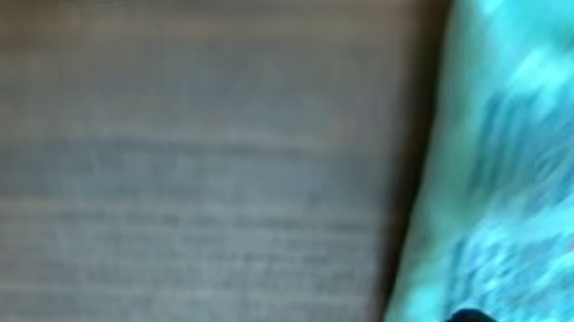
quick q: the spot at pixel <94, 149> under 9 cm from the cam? no
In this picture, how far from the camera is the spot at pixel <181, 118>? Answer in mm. approx. 131 mm
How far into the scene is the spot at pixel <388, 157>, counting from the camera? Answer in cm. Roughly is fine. approx. 14 cm
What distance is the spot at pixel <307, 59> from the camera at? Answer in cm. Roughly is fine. approx. 13 cm
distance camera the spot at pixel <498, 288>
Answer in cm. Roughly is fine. approx. 15 cm
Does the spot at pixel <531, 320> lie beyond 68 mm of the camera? yes
